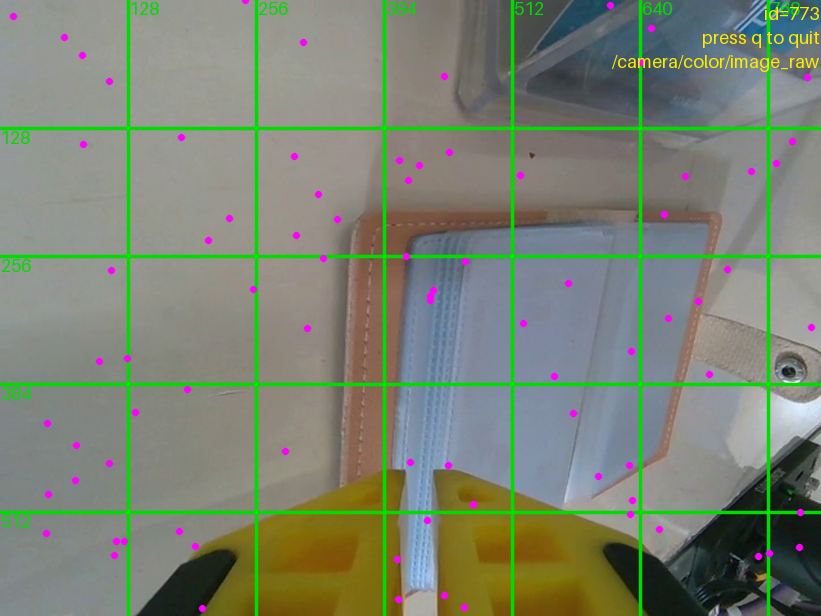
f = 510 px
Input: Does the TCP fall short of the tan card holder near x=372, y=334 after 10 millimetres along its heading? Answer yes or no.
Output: yes
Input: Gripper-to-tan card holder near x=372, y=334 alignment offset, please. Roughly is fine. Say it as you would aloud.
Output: left by ten millimetres, then up by twenty-one millimetres
